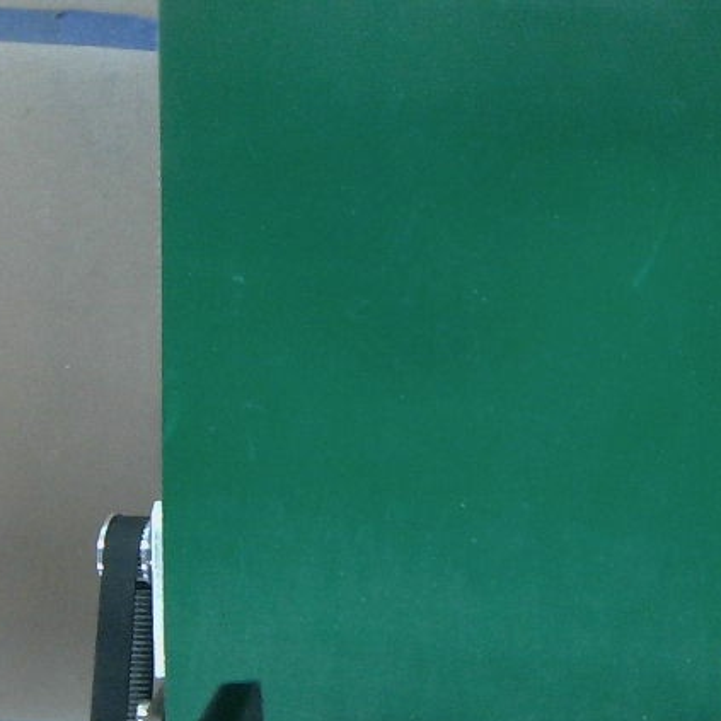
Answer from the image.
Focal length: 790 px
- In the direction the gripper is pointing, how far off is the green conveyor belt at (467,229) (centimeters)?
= 4.2
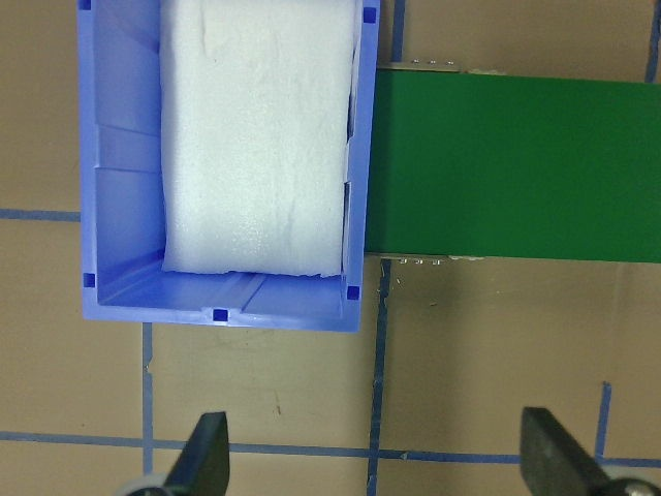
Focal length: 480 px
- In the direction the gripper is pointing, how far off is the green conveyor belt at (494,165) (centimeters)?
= 25.1
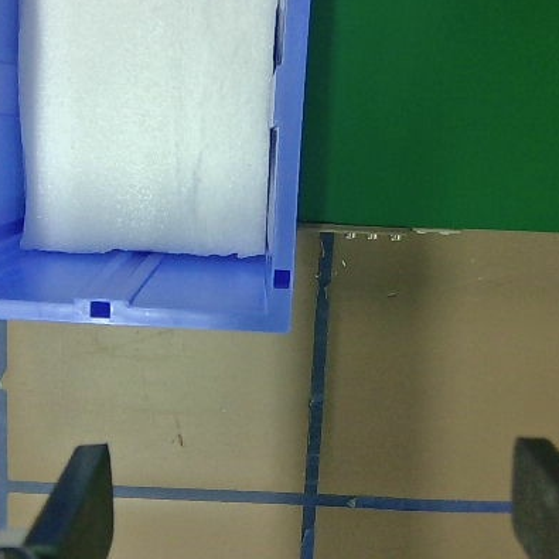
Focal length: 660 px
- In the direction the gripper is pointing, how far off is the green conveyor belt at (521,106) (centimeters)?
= 25.2
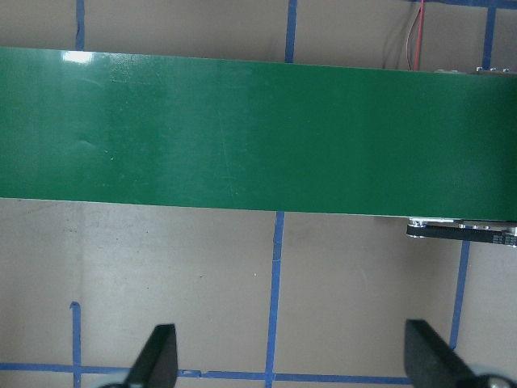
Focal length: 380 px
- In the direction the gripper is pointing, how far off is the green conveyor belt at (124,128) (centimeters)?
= 22.6
